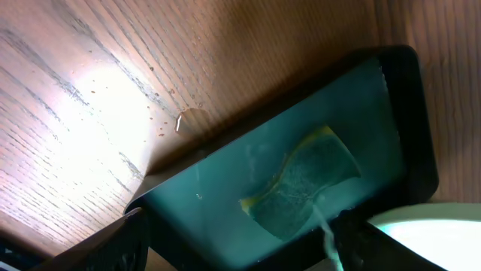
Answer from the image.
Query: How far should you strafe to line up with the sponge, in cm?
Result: right: 6.1 centimeters
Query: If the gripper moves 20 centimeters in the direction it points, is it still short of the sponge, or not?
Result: no
